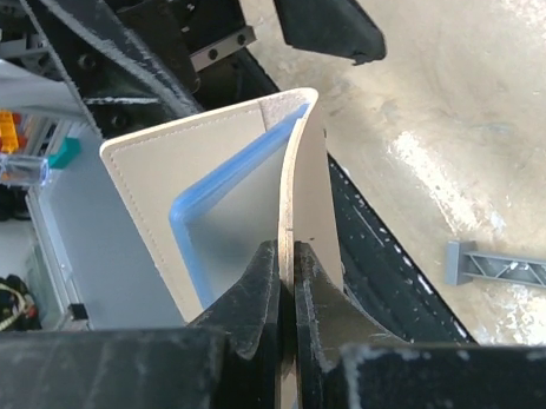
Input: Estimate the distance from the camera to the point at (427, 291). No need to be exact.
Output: 37 centimetres
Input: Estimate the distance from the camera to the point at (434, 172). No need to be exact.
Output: 37 centimetres
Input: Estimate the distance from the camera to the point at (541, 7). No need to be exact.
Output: 31 centimetres
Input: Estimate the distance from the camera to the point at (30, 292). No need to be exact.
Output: 252 centimetres
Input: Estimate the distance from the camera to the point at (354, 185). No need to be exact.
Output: 42 centimetres
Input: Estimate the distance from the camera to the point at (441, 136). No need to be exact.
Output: 36 centimetres
